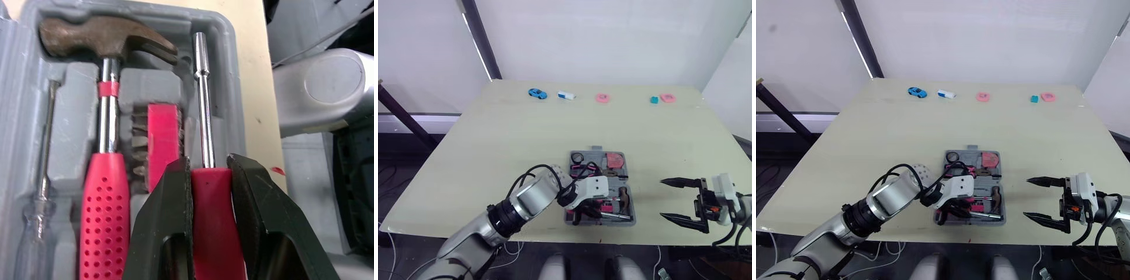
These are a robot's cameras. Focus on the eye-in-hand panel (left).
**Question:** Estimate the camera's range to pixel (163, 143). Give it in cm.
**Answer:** 11.8 cm.

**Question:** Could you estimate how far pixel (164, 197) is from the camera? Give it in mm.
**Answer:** 70 mm.

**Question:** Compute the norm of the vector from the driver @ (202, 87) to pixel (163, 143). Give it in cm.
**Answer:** 3.7 cm.

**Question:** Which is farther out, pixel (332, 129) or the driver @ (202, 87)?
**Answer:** Pixel (332, 129).

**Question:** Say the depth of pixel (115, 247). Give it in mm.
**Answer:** 102 mm.

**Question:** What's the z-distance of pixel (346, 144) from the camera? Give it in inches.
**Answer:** 10.6 in.

